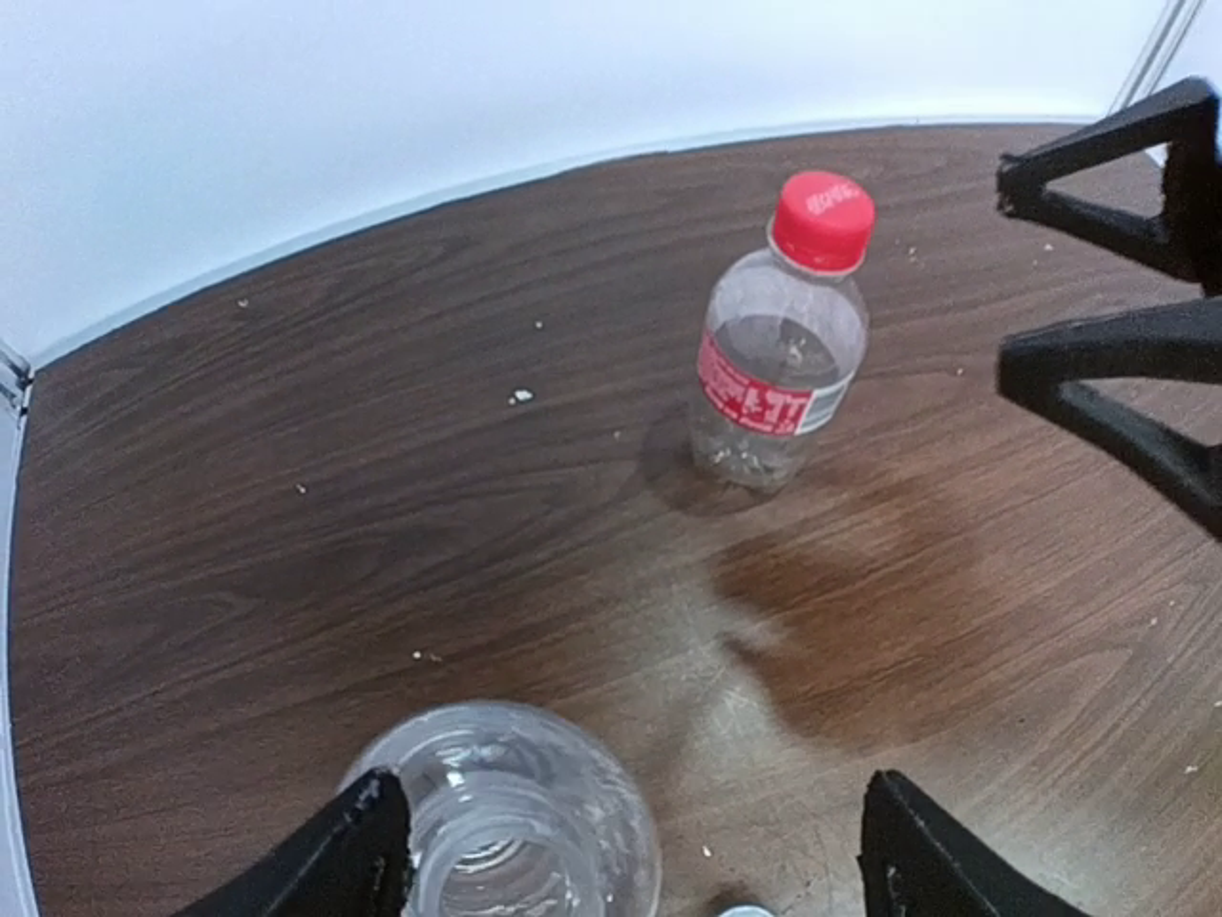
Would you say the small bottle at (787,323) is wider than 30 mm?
Yes.
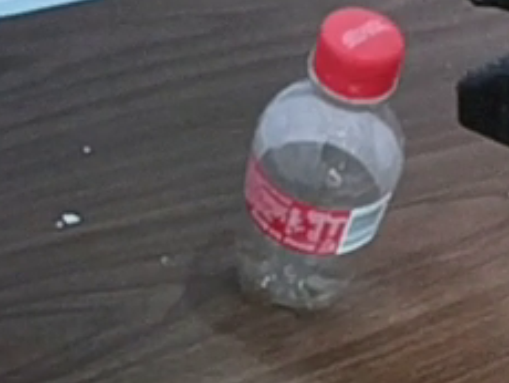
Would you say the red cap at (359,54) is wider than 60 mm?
No.
